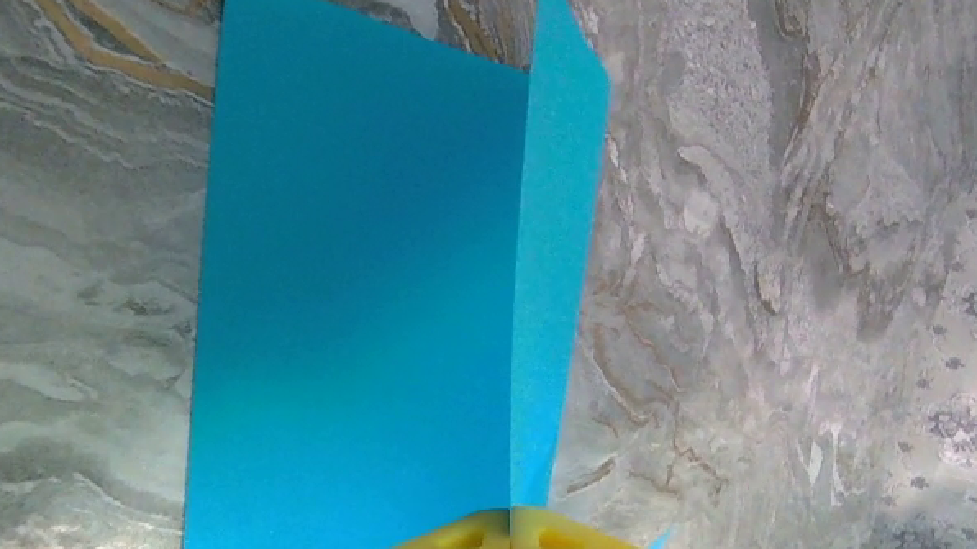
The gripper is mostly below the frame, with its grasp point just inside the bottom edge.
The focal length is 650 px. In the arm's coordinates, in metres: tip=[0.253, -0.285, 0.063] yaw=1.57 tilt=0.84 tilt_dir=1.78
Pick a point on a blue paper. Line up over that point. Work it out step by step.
Blue paper: pixel (400, 189)
Going straight down, the gripper lands at: (341, 446)
Offset right in the picture ≈ 0.016 m
Offset up in the picture ≈ 0.046 m
Picture right, in the arm's axes = (cos(yaw), sin(yaw)) = (cos(1.57), sin(1.57)) = (0.001, 1.000)
Picture up, in the arm's axes = (-sin(yaw), cos(yaw)) = (-1.000, 0.001)
Move = offset right × picture right + offset up × picture up = 0.016 × (0.001, 1.000) + 0.046 × (-1.000, 0.001) = (-0.046, 0.016) m
Goal = tip + move = (0.253, -0.285) + (-0.046, 0.016) = (0.207, -0.269) m
Length of the move = √((-0.046)² + 0.016²) = 0.049 m
Lined up to begin with (within 0.02 m)? 0.049 ≥ 0.02, so no
